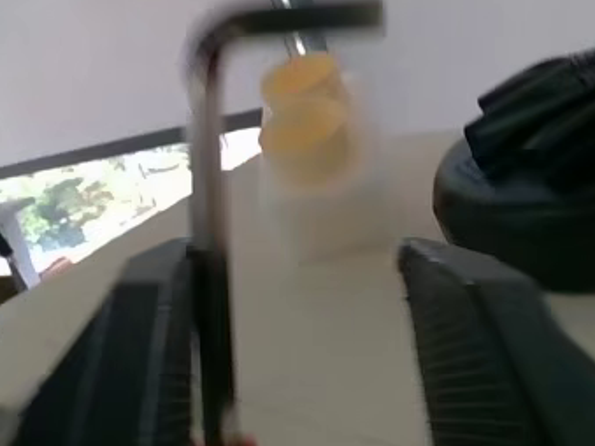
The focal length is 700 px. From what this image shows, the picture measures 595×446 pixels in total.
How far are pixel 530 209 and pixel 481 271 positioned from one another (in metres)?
0.28

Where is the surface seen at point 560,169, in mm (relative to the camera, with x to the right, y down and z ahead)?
(129, -26, 362)

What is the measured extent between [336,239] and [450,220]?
0.10 m

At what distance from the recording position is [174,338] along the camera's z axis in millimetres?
78

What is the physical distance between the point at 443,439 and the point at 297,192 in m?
0.38

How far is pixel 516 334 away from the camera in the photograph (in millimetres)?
73

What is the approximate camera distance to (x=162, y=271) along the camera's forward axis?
8.9cm

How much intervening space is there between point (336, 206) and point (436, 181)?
70mm

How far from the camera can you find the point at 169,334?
7.6cm

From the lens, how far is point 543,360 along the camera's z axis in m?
0.07

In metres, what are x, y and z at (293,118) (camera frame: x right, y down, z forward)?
(-0.003, -0.074, 0.496)

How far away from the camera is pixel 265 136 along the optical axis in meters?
0.50

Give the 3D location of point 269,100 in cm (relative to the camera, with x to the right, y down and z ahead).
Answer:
(-2.2, -9.1, 52.2)

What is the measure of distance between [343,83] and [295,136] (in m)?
0.10

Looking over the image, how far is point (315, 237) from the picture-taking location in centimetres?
46.9

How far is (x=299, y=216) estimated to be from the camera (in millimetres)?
465

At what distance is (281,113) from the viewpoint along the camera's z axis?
504mm
